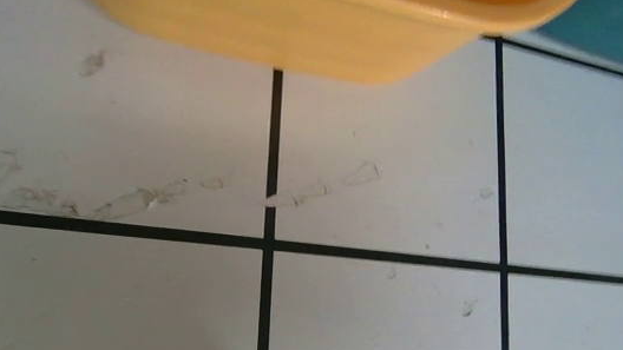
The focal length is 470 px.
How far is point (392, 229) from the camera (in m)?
0.17
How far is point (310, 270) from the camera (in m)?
0.16
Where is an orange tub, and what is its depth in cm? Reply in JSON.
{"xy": [296, 24], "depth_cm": 12.4}
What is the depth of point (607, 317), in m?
0.20
